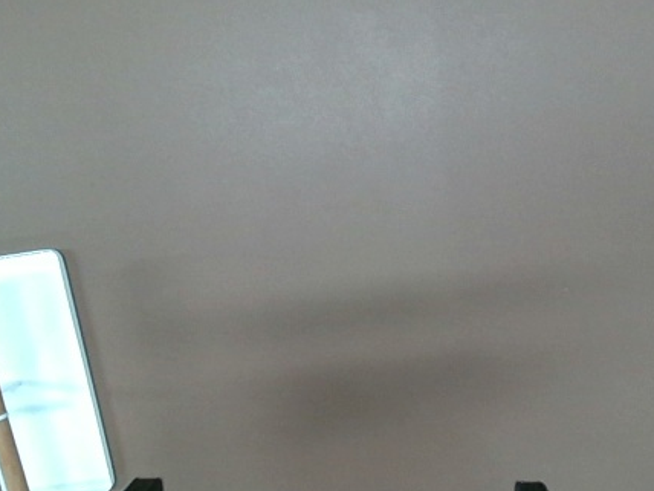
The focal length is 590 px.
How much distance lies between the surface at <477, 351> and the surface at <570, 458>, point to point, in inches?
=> 5.6 in
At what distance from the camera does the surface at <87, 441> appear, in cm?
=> 58.2 cm
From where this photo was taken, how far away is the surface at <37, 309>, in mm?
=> 568 mm
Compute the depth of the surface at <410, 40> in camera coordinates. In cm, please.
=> 50.8 cm
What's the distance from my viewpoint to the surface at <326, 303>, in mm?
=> 545 mm
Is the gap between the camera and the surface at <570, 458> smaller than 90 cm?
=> yep
